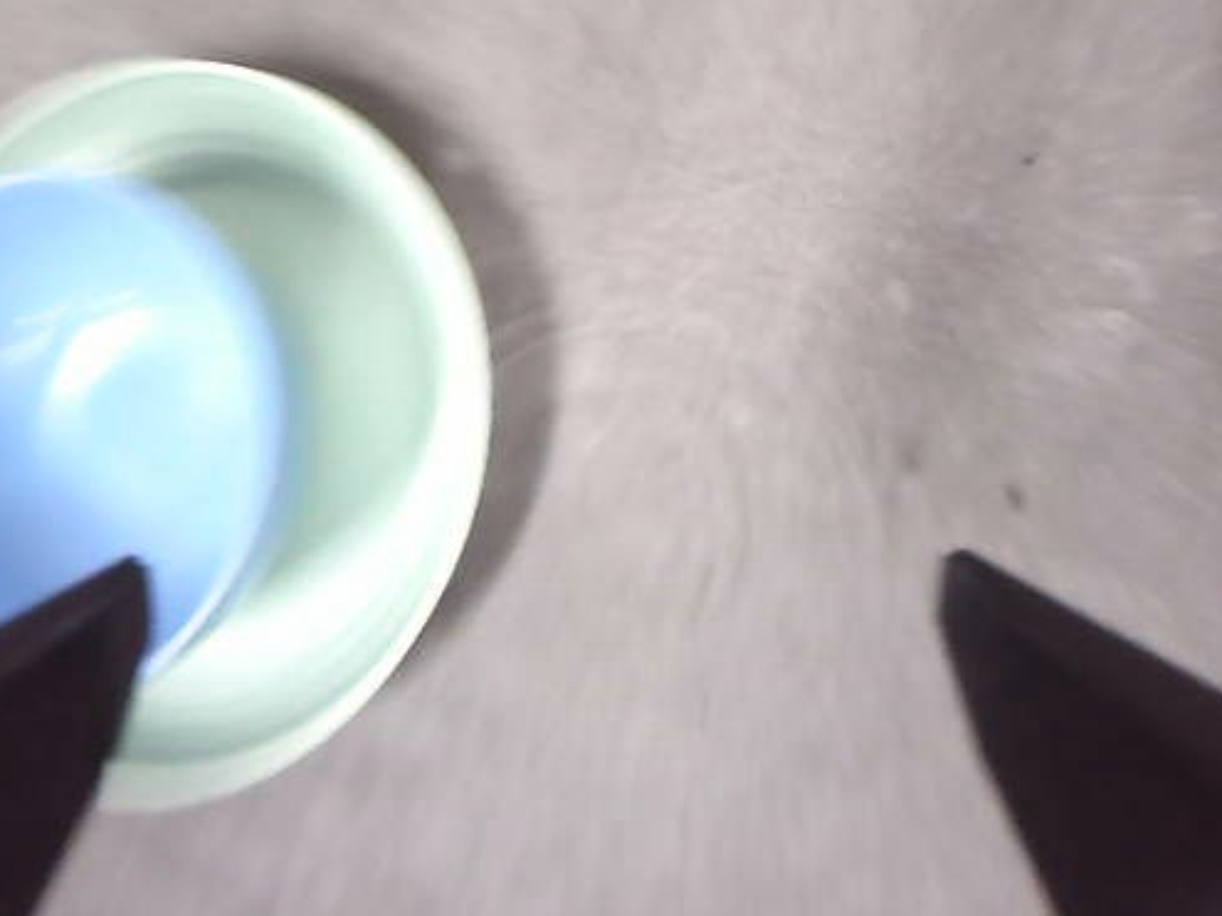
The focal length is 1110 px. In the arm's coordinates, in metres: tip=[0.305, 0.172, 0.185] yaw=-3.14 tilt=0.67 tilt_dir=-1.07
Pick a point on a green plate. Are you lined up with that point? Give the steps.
Green plate: at (354, 253)
Going straight down, the gripper lands at: (774, 572)
Offset right in the picture ≈ -0.104 m
Offset up in the picture ≈ 0.080 m
Picture right, in the arm's axes = (cos(yaw), sin(yaw)) = (cos(-3.14), sin(-3.14)) = (-1.000, -0.002)
Picture up, in the arm's axes = (-sin(yaw), cos(yaw)) = (0.002, -1.000)
Move = offset right * picture right + offset up * picture up = -0.104 * (-1.000, -0.002) + 0.080 * (0.002, -1.000) = (0.104, -0.080) m
Target = tip + move = (0.305, 0.172) + (0.104, -0.080) = (0.409, 0.092) m
Distance to move = sqrt(0.104^2 + (-0.080)^2) = 0.131 m
Lined up (within 0.02 m)? 0.131 >= 0.02, so no
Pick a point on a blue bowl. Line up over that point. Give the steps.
Blue bowl: at (45, 388)
Going straight down, the gripper lands at: (774, 572)
Offset right in the picture ≈ -0.202 m
Offset up in the picture ≈ 0.047 m
Picture right, in the arm's axes = (cos(yaw), sin(yaw)) = (cos(-3.14), sin(-3.14)) = (-1.000, -0.002)
Picture up, in the arm's axes = (-sin(yaw), cos(yaw)) = (0.002, -1.000)
Move = offset right * picture right + offset up * picture up = -0.202 * (-1.000, -0.002) + 0.047 * (0.002, -1.000) = (0.202, -0.047) m
Target = tip + move = (0.305, 0.172) + (0.202, -0.047) = (0.507, 0.125) m
Distance to move = sqrt(0.202^2 + (-0.047)^2) = 0.207 m
Lined up to begin with (within 0.02 m)? 0.207 >= 0.02, so no
